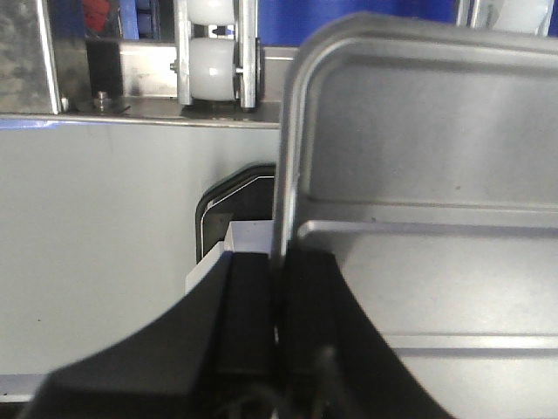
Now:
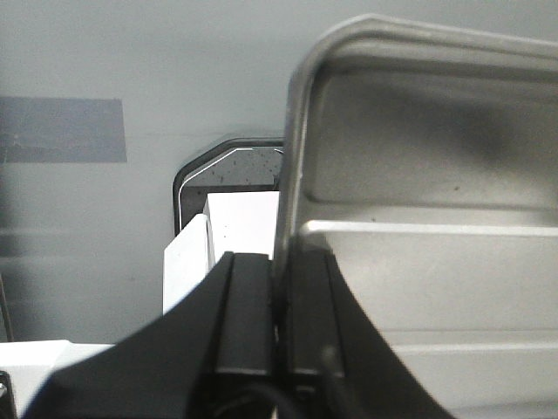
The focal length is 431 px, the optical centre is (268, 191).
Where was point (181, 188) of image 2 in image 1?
[204, 215]
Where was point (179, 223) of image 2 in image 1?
[201, 250]
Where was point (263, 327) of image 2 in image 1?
on the gripper
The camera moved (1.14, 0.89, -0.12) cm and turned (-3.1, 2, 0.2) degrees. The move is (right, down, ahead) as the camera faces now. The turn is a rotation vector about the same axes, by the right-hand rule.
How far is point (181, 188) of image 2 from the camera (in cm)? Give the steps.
Same point in image 1: (204, 215)
Lens distortion: small
With the camera's turn undone = (204, 215) rotated by (3.1, -2, -0.2) degrees = (189, 192)
Parallax in x = 189 - 181 = 8 px, too small to triangulate
Depth ≈ 93.4 cm
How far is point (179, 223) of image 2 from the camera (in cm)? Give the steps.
Same point in image 1: (201, 250)
Lens distortion: small
With the camera's turn undone = (201, 250) rotated by (3.1, -2, -0.2) degrees = (186, 227)
Parallax in x = 186 - 179 = 7 px, too small to triangulate
Depth ≈ 92.9 cm
